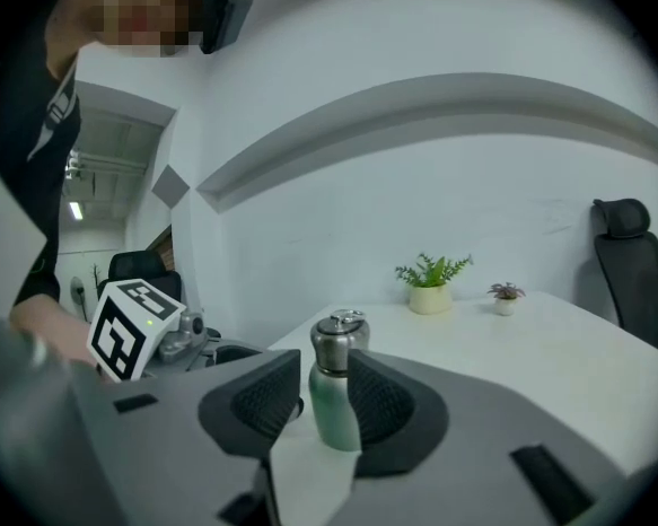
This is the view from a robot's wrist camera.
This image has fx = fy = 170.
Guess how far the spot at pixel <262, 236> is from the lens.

0.816 m.

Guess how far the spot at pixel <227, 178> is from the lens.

0.825 m.

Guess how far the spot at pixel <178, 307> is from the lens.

0.138 m.

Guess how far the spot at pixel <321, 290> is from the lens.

0.710 m.

